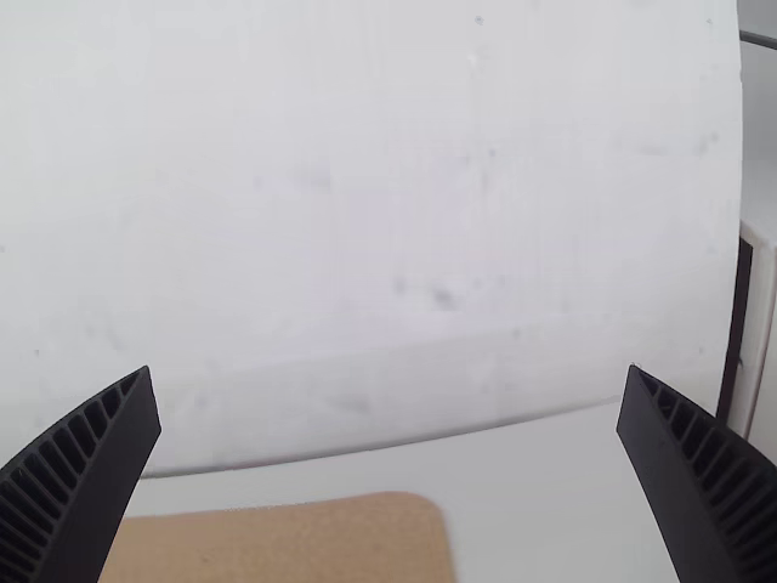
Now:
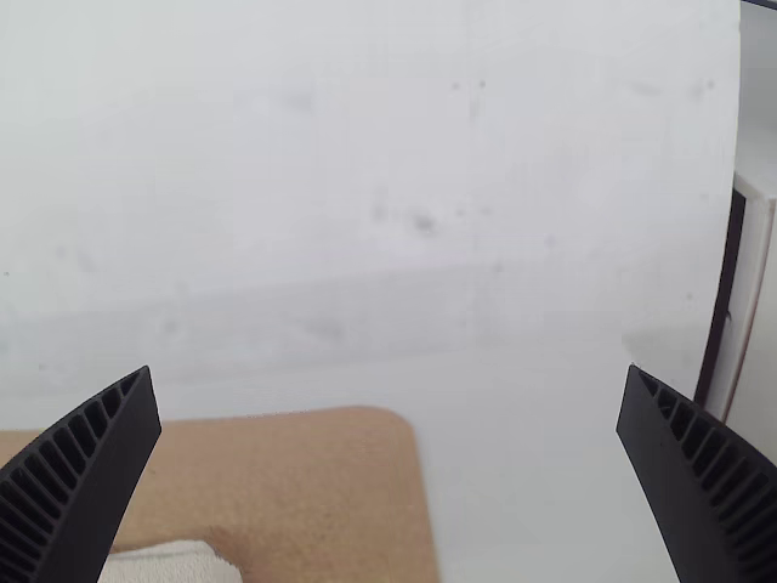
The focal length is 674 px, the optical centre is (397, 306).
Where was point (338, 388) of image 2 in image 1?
[369, 473]
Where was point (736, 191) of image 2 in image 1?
[743, 240]
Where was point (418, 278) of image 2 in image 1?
[439, 350]
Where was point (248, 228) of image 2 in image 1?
[272, 310]
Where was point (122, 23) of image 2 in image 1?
[134, 109]
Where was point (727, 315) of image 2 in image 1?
[739, 361]
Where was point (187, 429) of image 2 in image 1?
[229, 517]
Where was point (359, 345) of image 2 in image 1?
[385, 415]
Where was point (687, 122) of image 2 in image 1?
[694, 180]
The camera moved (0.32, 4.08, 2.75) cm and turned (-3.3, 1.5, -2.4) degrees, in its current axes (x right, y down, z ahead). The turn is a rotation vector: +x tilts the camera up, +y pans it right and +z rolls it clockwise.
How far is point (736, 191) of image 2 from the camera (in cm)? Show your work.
Match in image 1: (743, 240)
Lens distortion: too large to triangulate
Depth by eye ~ 79.3 cm
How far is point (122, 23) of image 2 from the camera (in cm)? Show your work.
Match in image 1: (134, 109)
Lens distortion: too large to triangulate
Depth by eye ~ 59.1 cm
